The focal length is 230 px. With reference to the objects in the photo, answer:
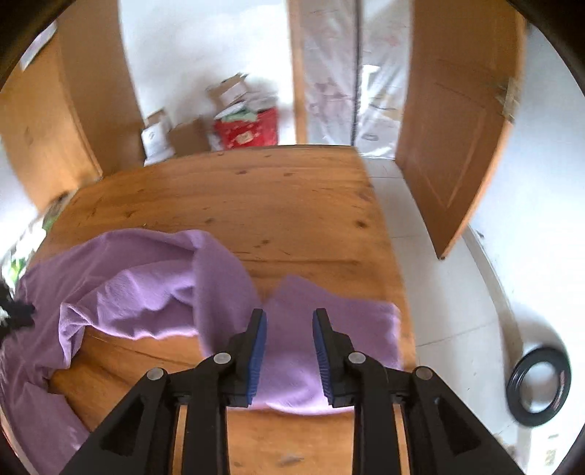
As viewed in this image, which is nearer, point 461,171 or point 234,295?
point 234,295

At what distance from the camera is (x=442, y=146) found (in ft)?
2.870

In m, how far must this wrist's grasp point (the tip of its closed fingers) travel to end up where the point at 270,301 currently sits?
0.049

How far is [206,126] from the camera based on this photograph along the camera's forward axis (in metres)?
1.104

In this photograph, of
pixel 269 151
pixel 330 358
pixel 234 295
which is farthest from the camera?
pixel 269 151

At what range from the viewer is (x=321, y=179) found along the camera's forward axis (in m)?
0.305

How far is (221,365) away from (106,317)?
0.544ft

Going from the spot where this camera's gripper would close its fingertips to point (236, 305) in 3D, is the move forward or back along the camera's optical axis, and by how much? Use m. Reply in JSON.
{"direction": "forward", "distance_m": 0.034}

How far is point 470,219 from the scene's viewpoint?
764 mm

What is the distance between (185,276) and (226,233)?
0.082 m

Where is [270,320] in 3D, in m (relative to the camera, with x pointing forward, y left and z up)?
(0.161, 0.015, -0.048)

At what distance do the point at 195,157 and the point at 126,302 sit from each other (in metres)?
0.329

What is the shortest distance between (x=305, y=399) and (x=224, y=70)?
1380mm

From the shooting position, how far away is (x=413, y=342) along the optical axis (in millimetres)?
160

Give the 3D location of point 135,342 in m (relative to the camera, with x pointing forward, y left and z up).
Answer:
(0.169, 0.152, -0.085)

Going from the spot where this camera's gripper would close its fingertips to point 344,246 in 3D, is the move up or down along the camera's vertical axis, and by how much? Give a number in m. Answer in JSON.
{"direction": "up", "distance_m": 0.046}

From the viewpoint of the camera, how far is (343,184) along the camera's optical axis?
296mm

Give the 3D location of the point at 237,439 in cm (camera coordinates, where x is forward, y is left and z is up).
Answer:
(12.1, 3.9, -13.7)

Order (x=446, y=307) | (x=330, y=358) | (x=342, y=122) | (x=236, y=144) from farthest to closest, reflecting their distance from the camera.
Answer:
(x=342, y=122) → (x=236, y=144) → (x=446, y=307) → (x=330, y=358)

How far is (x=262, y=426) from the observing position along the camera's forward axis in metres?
0.129

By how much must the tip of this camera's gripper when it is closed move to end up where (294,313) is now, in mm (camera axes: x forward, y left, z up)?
(38, -2, -8)

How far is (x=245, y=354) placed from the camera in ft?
0.260

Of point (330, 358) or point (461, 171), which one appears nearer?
point (330, 358)

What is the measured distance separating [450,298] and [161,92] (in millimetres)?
1934

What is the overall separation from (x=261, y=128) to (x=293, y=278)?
1.017 meters

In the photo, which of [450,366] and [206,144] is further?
[206,144]

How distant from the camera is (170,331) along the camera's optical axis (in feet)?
0.548
